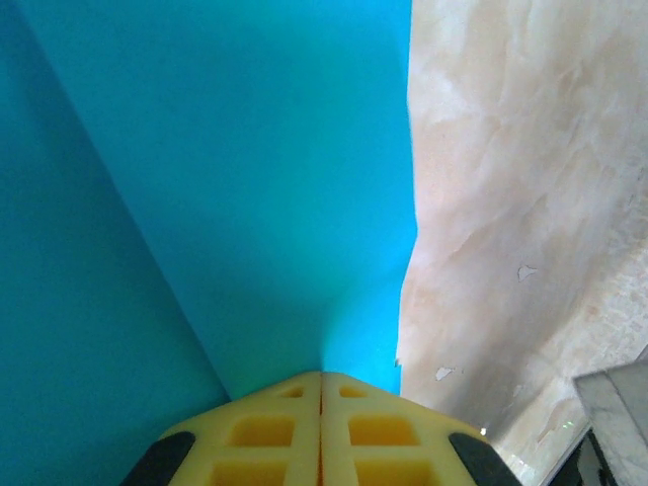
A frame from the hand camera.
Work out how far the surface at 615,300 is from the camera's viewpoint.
26.2 cm.
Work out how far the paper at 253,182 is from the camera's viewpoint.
6.4 cm.
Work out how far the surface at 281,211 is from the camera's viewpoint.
7.0 cm.
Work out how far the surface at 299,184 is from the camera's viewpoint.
7.0 cm.
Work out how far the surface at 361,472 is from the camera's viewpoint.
5.8 cm.
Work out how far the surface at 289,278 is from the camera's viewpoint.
7.5 cm.
